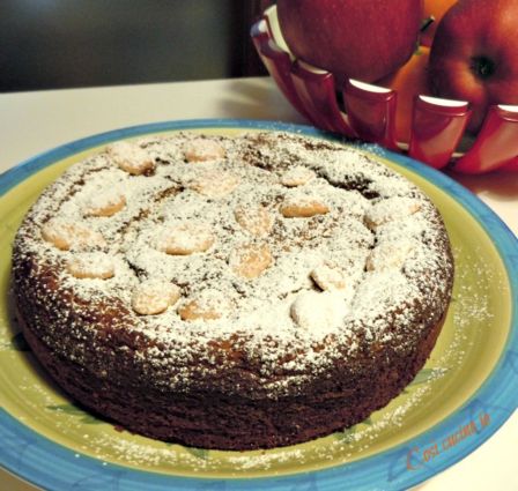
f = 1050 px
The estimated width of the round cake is 8.7 in.
